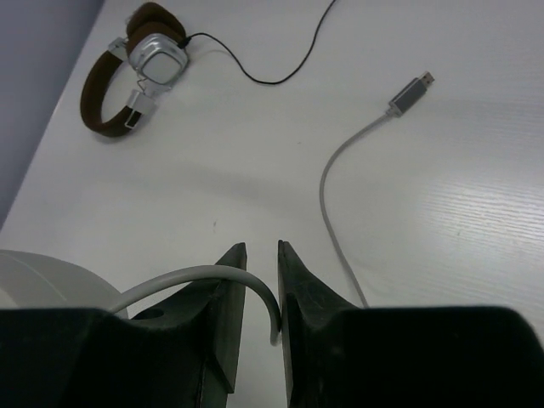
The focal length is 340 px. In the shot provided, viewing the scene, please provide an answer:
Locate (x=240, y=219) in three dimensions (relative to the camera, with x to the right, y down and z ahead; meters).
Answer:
(-0.036, 0.015, 0.376)

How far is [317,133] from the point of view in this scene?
1.203ft

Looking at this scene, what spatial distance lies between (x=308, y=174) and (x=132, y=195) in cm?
25.4

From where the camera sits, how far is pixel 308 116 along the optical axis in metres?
0.377

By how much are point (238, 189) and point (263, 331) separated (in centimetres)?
15.8

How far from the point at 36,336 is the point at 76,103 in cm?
66.8

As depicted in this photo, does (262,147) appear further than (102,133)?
No

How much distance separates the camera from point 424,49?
0.342 meters

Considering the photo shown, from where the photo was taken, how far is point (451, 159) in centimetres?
30.1

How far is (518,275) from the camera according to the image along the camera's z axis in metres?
0.256

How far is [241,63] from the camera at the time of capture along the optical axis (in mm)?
445

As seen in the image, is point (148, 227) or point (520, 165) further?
point (148, 227)

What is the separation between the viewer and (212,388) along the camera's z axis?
0.066 meters

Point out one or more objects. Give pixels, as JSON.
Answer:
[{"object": "cable", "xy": [187, 276]}]

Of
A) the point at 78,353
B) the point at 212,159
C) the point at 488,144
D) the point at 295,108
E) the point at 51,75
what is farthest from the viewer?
the point at 51,75

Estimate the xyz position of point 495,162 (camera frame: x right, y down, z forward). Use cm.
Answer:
(19.0, -3.7, 28.5)

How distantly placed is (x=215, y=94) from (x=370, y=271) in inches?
11.92

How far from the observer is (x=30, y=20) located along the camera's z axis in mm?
604
